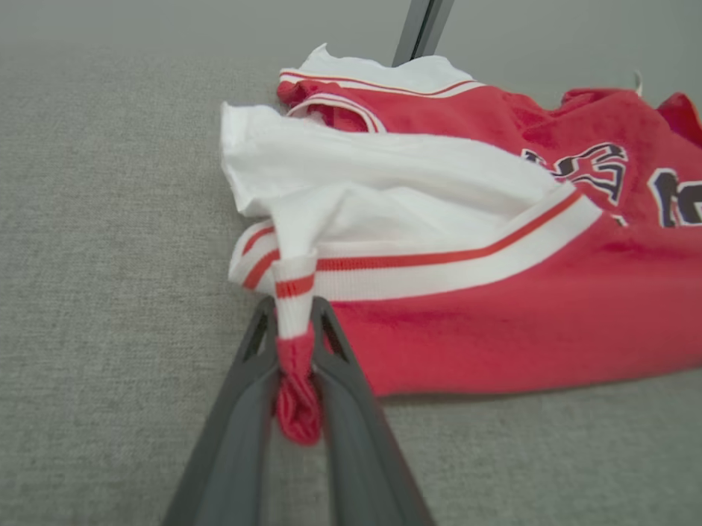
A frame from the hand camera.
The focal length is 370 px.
dist the surface at (133, 482) to the surface at (612, 487) (millimeters)? A rough figure will do. Don't use digits. -> One hundred forty-nine millimetres.
I'd like to know which is nearer the camera: the surface at (114, 176) or the surface at (612, 487). -> The surface at (612, 487).
How far away does the surface at (496, 120) sit from the point where this was shot (millimeters)? A rough figure will do. Don't use digits. -> Two hundred forty-six millimetres.
